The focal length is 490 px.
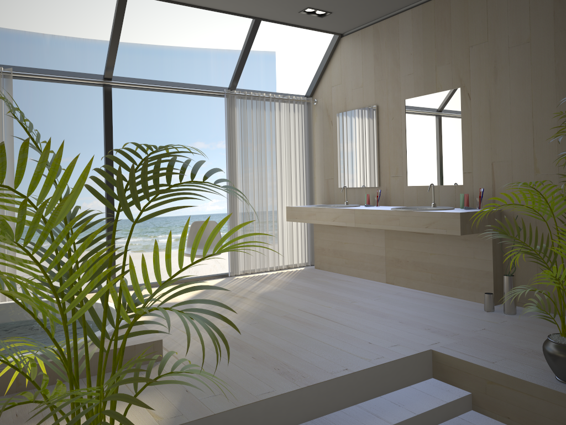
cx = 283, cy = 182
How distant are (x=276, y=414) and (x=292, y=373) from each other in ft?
1.03

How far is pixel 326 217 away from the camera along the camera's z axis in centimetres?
511

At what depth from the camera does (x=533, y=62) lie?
3788mm

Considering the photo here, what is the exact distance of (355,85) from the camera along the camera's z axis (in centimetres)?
551

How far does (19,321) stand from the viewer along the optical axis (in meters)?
3.77

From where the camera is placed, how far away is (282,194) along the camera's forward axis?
5865 mm

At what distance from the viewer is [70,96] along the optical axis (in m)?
14.2

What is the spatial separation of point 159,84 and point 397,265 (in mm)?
3058

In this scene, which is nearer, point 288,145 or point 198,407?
point 198,407

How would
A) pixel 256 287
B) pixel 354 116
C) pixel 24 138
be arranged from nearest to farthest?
1. pixel 256 287
2. pixel 354 116
3. pixel 24 138

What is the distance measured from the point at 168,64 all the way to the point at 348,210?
475 inches

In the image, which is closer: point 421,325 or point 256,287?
point 421,325

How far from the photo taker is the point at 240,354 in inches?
116

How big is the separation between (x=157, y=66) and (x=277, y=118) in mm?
10601

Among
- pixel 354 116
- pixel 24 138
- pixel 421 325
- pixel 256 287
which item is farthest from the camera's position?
pixel 24 138

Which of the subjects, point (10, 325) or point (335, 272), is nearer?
point (10, 325)

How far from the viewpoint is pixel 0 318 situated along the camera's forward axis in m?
3.74

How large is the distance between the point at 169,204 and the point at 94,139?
9.61ft

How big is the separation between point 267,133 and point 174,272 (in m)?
10.7

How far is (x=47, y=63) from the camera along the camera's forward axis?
14.0 m

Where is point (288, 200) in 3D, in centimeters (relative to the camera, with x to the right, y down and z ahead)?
(7, 20, 591)

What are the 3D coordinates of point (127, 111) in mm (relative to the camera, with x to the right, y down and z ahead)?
(-4729, -2181, 14923)

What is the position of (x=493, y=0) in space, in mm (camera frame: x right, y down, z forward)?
(1749, -1515, 4059)
